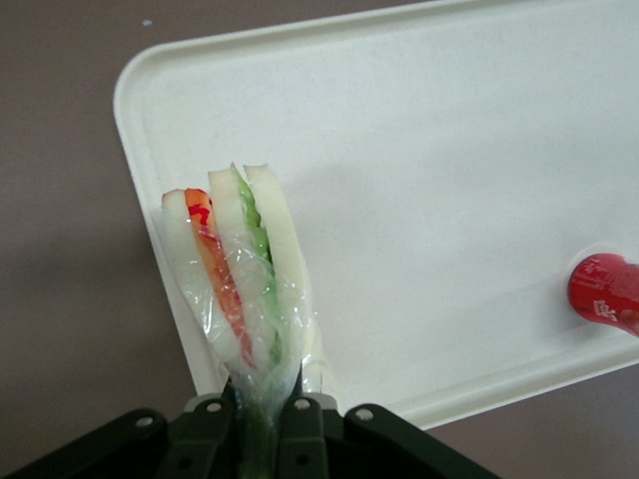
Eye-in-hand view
**What is the depth value of the wrapped sandwich near (243, 274)? Reply in plain English.**
Estimated at 13.1 centimeters.

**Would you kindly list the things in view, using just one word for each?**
Sandwich, tray, gripper, table, can

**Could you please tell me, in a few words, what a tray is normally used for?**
Carrying or holding items

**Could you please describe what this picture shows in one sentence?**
A black gripper is at a sandwich in clear plastic wrap over a white tray, with a red object with white markings at the right edge.

